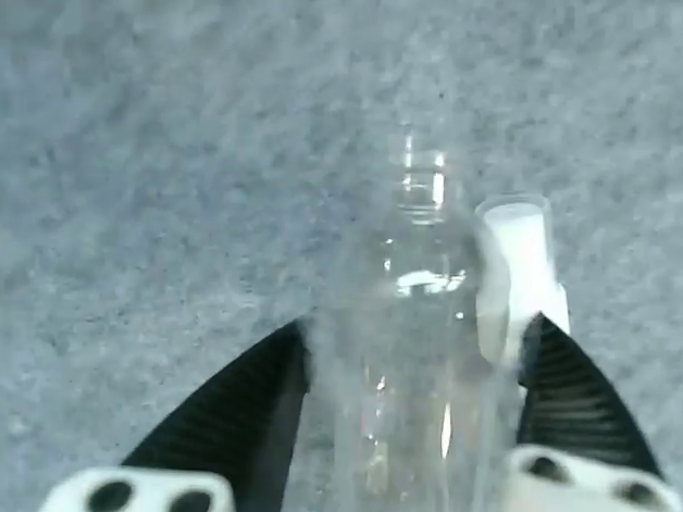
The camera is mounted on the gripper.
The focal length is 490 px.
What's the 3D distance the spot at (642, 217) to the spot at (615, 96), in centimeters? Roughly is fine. 3 centimeters
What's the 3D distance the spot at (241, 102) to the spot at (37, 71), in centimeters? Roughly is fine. 4 centimeters
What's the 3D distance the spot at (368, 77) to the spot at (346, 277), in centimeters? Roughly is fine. 5 centimeters
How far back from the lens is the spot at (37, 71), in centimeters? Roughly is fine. 11 centimeters
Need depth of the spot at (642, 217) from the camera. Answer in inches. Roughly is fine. 5 inches
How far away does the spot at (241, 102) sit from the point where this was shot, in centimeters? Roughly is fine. 11 centimeters
